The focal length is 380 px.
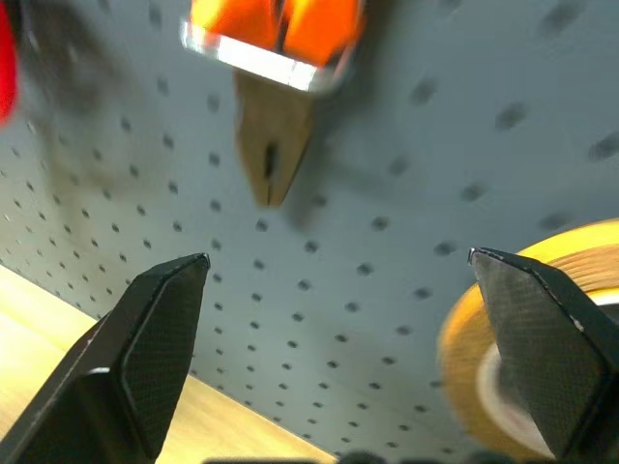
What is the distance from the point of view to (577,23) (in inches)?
3.79

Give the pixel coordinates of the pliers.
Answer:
(275, 146)

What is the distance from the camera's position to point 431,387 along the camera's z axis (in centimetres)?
18.9

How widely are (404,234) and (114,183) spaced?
0.523 ft

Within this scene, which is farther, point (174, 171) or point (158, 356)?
point (174, 171)

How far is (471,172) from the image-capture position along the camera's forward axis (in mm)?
127

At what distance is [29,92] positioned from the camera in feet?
0.646

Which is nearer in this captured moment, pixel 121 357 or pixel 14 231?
pixel 121 357

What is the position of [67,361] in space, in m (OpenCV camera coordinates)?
(-0.039, 0.022, 0.062)

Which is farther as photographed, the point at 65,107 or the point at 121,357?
the point at 65,107

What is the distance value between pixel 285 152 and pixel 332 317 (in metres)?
0.093

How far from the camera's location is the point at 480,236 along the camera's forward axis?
0.450 ft

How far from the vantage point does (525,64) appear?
10.5cm

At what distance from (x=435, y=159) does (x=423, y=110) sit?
0.056 ft

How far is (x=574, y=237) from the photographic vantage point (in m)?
0.117

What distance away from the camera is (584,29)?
0.316 feet

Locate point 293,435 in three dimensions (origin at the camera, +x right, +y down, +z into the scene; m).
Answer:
(-0.007, 0.145, 0.266)
